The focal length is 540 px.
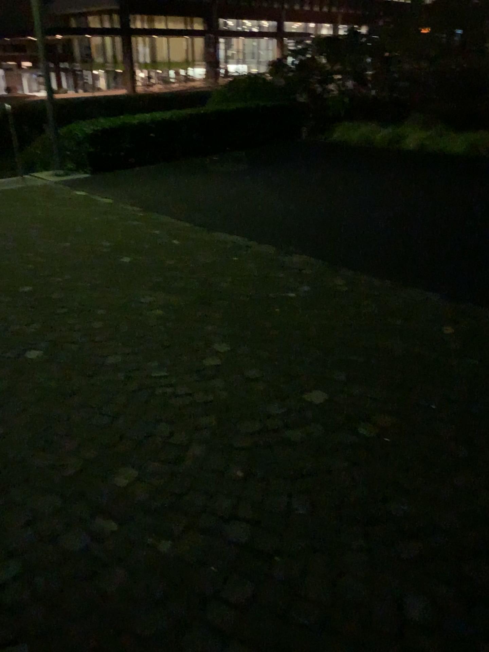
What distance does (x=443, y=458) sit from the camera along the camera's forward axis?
2.06m

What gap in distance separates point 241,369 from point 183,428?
527 mm

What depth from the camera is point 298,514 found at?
1836 millimetres

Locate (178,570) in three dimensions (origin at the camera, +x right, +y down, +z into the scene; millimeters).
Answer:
(-198, 765, 1651)

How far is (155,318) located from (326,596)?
2.04 m

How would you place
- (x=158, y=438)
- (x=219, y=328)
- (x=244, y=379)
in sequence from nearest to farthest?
(x=158, y=438), (x=244, y=379), (x=219, y=328)

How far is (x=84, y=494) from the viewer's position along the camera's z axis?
1.94m

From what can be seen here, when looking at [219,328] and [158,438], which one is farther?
[219,328]

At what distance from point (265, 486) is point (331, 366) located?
36.1 inches

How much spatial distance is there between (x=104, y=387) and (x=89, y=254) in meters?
2.14

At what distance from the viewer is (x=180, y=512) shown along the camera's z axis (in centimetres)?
187

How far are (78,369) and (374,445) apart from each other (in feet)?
4.89

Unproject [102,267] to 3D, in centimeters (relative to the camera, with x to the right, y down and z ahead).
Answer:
(-108, -39, 415)

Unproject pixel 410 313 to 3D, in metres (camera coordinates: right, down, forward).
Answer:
(1.01, -0.03, 3.28)

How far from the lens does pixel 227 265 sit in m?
4.14

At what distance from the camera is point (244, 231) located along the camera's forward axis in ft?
16.1

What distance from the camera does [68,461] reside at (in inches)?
83.0

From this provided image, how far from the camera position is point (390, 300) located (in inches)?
136

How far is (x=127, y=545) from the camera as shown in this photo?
1738 millimetres

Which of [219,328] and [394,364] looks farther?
[219,328]

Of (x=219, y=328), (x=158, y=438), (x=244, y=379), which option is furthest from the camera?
(x=219, y=328)

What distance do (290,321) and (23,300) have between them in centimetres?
178

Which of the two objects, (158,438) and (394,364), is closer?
(158,438)
